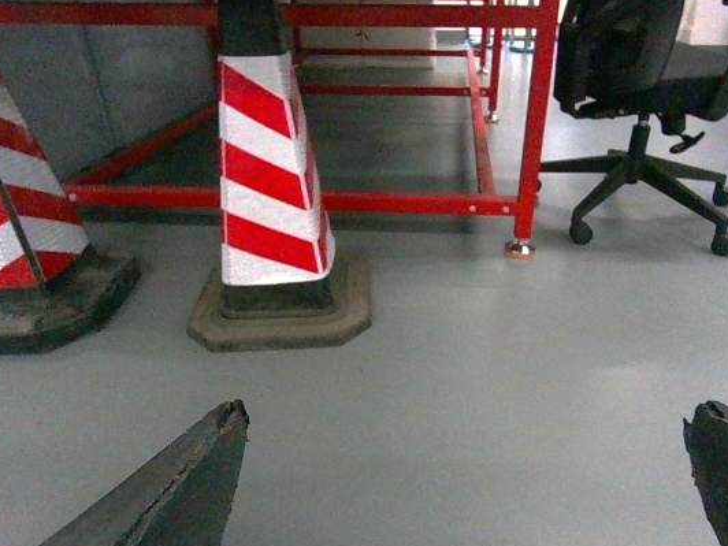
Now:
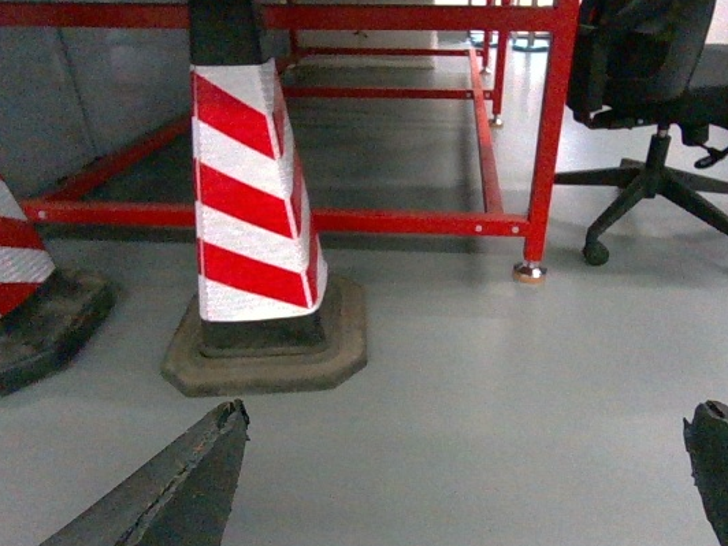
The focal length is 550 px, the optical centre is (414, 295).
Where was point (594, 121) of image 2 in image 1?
[579, 111]
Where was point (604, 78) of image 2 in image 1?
[586, 72]
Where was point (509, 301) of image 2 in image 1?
[501, 274]
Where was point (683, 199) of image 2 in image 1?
[663, 184]
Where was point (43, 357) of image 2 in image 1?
[82, 318]
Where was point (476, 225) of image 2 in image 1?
[471, 205]
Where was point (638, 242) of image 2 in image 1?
[620, 224]
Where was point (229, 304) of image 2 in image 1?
[248, 270]
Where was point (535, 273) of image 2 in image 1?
[525, 249]
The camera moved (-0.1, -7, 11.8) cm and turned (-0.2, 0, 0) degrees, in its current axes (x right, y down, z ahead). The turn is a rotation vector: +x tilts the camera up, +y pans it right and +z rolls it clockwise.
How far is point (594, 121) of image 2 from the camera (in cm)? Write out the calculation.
In image 1: (579, 111)
Lens distortion: small
Corrected for the turn = (579, 111) rotated by (0.2, 0, 0) degrees = (579, 109)
Parallax in x = 579 - 594 = -15 px
Pixels from centre = 579 - 414 = 165 px
Depth = (focal length · move right - pixels from centre · move ahead) / parallax = (550 · (-0.1) - 165 · 11.8) / (-15) = (-55 - 1947) / (-15) = -2002 / (-15) = 133.5 cm
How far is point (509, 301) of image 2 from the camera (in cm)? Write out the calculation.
In image 1: (501, 274)
Lens distortion: small
Corrected for the turn = (501, 274) rotated by (0.2, 0, 0) degrees = (501, 272)
Parallax in y = 272 - 301 = -29 px
Pixels from centre = 272 - 295 = -23 px
Depth = (focal length · move down - pixels from centre · move ahead) / parallax = (550 · (-7) - (-23) · 11.8) / (-29) = (-3850 - (-271.4)) / (-29) = -3578.6 / (-29) = 123.4 cm
